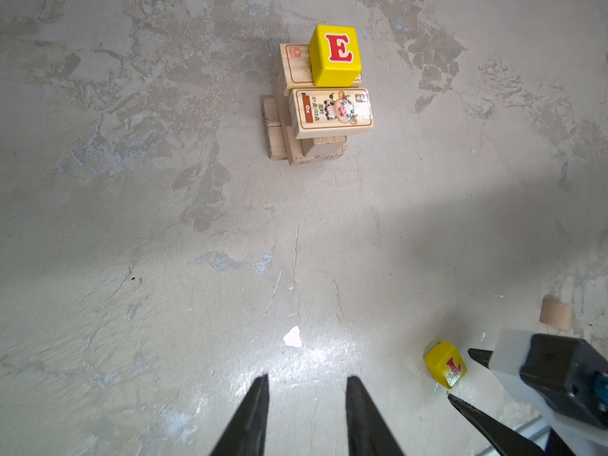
real distance pixel (x=431, y=244) to the Ox-printed block near (x=331, y=113):
186 mm
real distance pixel (x=345, y=147) to pixel (x=120, y=434):
278 mm
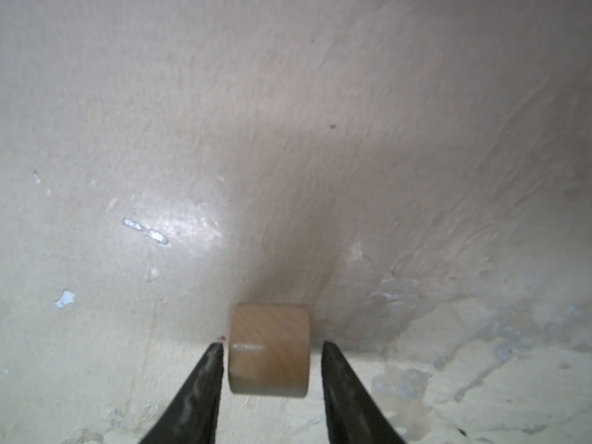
real distance pixel (x=258, y=94) to the bench near (x=153, y=153):
39 mm
real distance pixel (x=266, y=157) to pixel (x=222, y=319):
65 mm
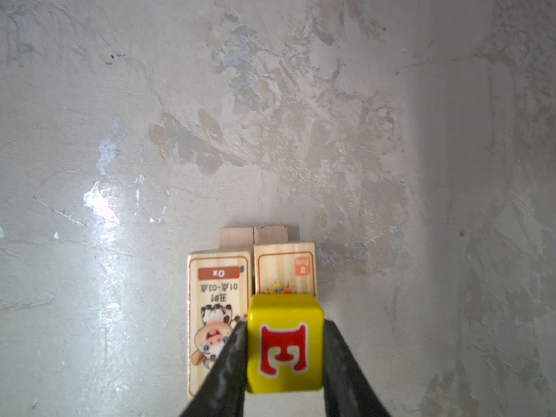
real distance pixel (x=316, y=55) to the yellow block near (x=286, y=354):
204 mm
real distance pixel (x=141, y=253) to pixel (x=54, y=202):
69 mm
